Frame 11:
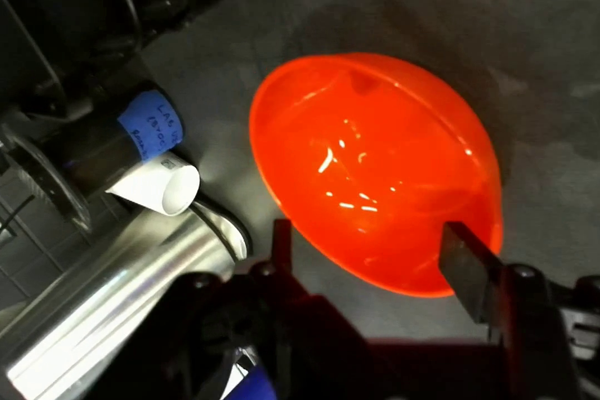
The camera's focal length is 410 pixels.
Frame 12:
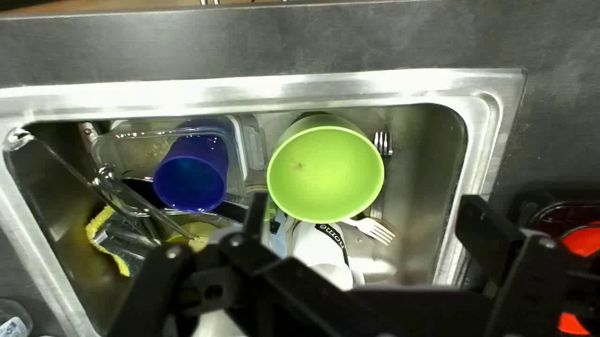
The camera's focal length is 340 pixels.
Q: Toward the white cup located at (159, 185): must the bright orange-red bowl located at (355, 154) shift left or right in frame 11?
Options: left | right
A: left
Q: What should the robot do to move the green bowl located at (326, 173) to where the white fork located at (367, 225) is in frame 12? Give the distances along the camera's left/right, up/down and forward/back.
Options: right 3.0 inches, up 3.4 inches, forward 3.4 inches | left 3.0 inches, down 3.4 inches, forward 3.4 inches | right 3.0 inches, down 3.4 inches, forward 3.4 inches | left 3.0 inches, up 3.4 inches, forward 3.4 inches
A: right 3.0 inches, down 3.4 inches, forward 3.4 inches
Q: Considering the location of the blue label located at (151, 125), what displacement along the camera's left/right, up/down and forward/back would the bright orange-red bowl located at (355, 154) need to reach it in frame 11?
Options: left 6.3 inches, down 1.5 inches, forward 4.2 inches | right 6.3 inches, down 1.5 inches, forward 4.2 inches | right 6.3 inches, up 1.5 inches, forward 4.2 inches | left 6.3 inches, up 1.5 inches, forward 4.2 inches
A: left 6.3 inches, up 1.5 inches, forward 4.2 inches
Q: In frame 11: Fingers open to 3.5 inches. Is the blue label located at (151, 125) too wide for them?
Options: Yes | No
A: No
